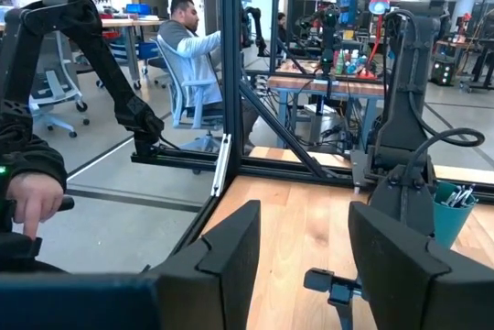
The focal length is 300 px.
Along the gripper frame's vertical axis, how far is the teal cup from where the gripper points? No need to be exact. 18 centimetres down
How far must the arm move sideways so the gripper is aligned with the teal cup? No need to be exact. 25 centimetres right
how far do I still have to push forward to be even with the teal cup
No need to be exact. 30 centimetres
